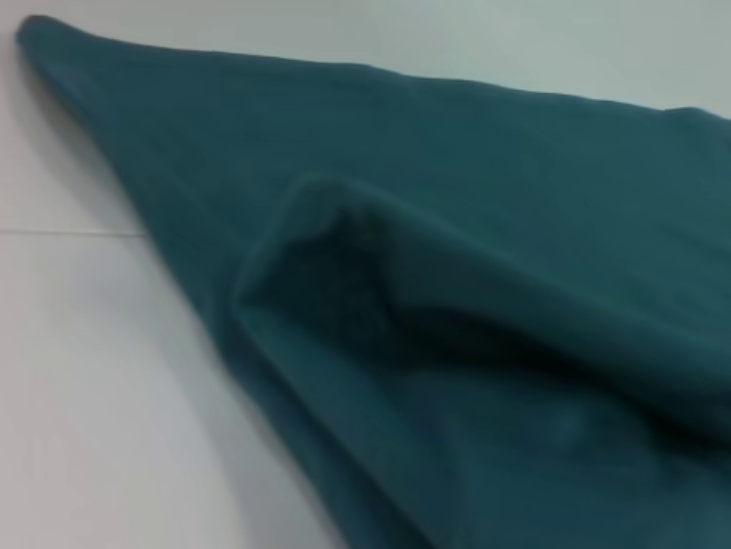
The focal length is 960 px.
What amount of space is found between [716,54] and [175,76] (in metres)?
0.528

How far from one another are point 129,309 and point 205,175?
9.4cm

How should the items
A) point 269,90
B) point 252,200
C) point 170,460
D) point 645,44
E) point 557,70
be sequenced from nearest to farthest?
point 170,460 < point 252,200 < point 269,90 < point 557,70 < point 645,44

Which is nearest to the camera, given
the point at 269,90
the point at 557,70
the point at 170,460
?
the point at 170,460

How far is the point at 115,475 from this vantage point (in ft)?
0.822

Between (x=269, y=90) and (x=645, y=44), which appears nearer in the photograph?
(x=269, y=90)

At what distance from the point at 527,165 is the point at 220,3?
21.3 centimetres

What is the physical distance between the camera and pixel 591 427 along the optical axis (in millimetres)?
303

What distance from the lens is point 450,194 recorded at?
1.435 ft

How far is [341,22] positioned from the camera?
0.601 meters

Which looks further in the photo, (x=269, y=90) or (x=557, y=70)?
(x=557, y=70)

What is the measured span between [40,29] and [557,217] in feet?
0.835

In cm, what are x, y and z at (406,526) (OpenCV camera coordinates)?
(1.1, 6.7, 25.8)

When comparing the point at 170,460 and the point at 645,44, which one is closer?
the point at 170,460

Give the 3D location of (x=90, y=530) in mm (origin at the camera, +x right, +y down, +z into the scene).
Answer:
(-65, 61, 234)

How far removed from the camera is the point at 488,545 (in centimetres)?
25.0

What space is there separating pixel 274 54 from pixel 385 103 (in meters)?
0.071

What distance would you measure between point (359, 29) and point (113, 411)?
0.389m

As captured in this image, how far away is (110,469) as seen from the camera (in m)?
0.251

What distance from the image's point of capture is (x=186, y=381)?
287 millimetres

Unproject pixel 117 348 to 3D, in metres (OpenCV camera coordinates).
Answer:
(-0.074, 0.022, 0.291)

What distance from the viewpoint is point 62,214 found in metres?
0.341

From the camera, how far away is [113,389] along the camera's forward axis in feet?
0.906
